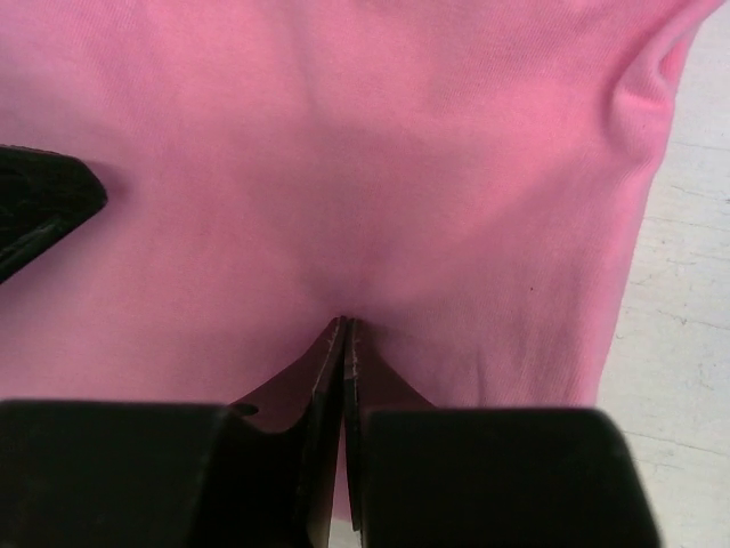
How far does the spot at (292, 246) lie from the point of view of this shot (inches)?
Roughly 5.5 inches from the viewpoint.
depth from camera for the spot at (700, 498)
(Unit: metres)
0.159 metres.
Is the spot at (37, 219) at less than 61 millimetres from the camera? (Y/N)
N
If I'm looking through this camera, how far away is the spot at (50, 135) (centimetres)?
13.1 centimetres.
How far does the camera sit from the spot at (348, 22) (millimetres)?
I'd estimate 123 millimetres.
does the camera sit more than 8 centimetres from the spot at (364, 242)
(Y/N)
Y
